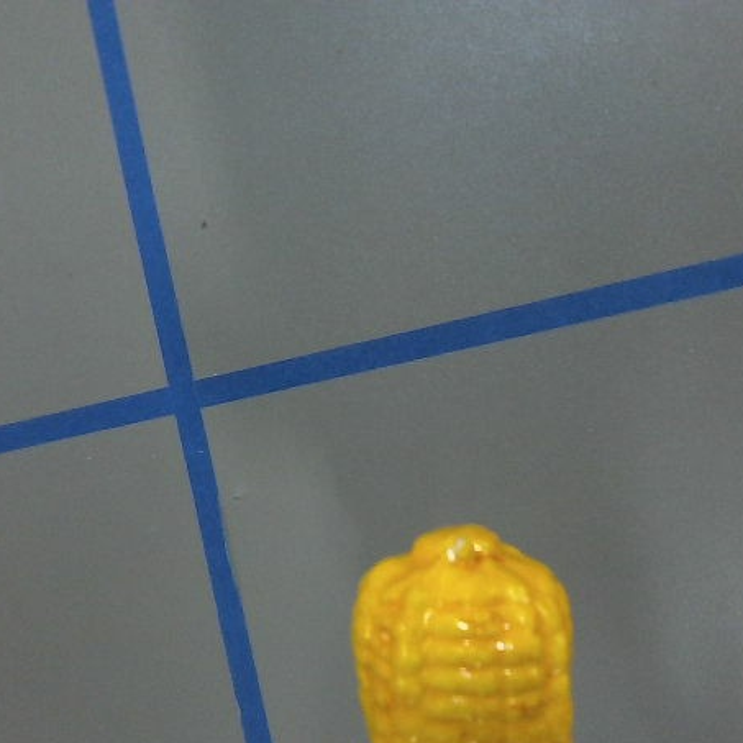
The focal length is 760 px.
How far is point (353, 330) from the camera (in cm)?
25.8
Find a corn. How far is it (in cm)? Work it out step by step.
Pixel: (460, 619)
Edge pixels: (355, 656), (571, 656)
Apparent size = 571 − 355 = 216 px
True size ≈ 4.1 cm
Depth = focal length × true size ÷ apparent size = 760 × 4.1 ÷ 216 = 14.4 cm
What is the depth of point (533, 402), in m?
0.250
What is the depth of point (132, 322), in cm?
27.1
